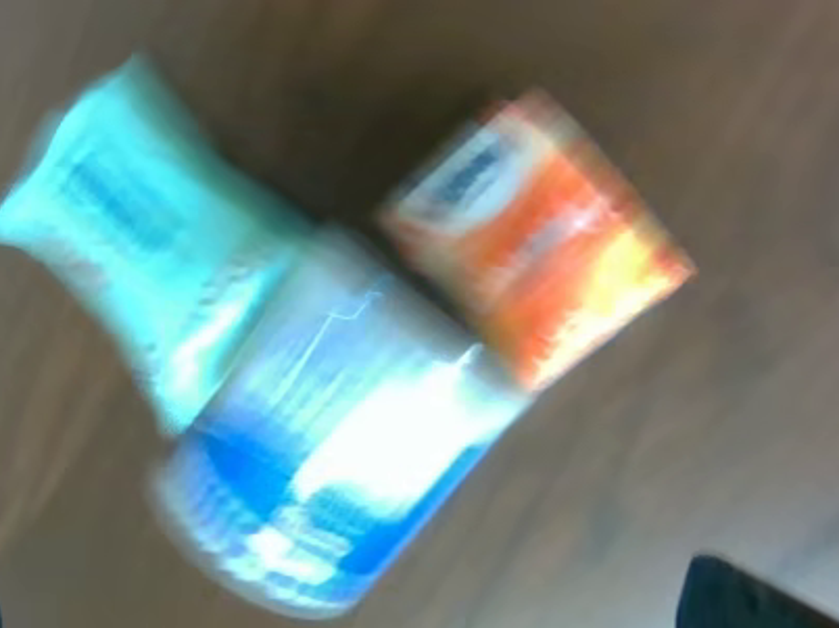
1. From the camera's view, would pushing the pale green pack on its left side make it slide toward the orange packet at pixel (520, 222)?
yes
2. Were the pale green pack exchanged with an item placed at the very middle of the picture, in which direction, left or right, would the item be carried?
left
